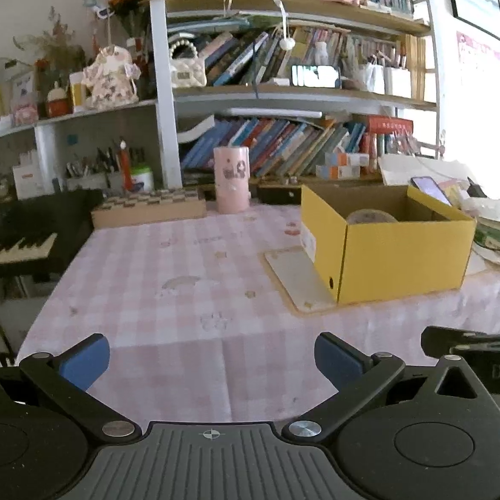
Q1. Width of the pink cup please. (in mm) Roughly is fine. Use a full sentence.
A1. The width across the pink cup works out to 85 mm.

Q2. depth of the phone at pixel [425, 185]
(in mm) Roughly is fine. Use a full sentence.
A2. Measured from the camera, the phone at pixel [425, 185] is 753 mm away.

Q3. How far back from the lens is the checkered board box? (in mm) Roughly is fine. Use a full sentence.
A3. Along the camera's viewing axis, the checkered board box is 774 mm out.

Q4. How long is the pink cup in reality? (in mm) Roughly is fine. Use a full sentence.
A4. Measured along its longest side, the pink cup is about 169 mm.

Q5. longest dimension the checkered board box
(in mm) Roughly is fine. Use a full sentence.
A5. From one end to the other, the checkered board box is roughly 291 mm.

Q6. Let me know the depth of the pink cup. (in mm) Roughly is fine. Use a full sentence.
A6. In camera coordinates, the pink cup has a depth of 760 mm.

